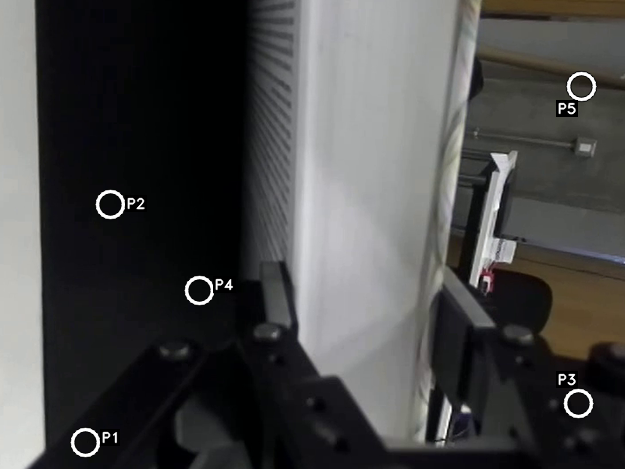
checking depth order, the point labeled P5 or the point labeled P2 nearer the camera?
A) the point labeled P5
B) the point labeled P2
B)
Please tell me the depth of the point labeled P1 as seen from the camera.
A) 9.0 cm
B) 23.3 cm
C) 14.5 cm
A)
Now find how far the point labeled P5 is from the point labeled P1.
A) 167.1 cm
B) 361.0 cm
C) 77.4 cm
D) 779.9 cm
B)
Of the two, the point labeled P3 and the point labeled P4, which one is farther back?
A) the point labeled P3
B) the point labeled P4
B)
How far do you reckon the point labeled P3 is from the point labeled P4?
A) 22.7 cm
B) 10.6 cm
A)
